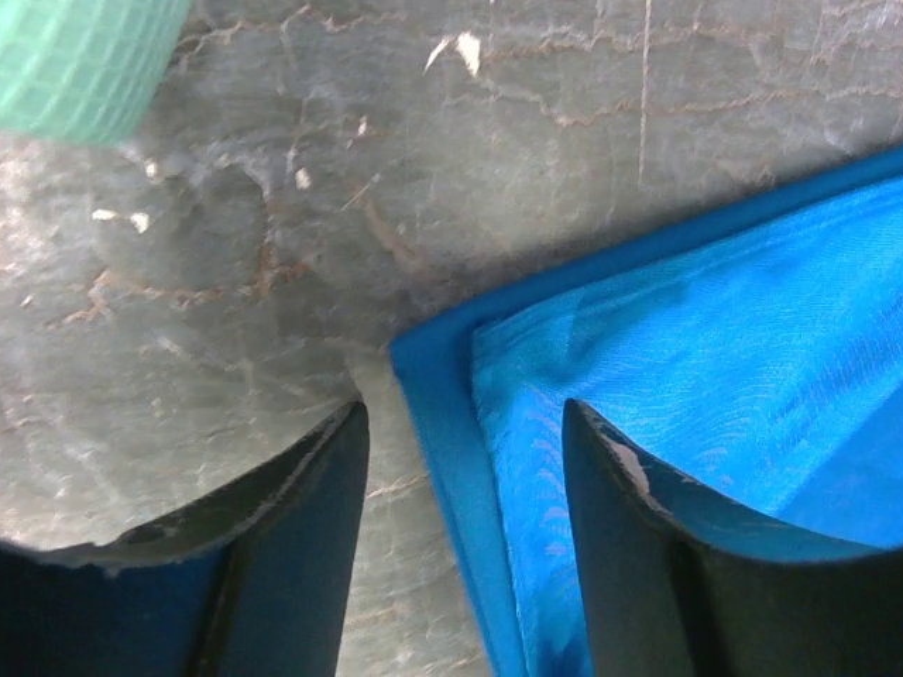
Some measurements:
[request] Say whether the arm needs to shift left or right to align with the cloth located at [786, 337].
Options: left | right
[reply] right
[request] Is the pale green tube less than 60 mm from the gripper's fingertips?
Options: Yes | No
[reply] No
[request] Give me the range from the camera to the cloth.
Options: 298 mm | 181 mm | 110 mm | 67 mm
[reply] 181 mm
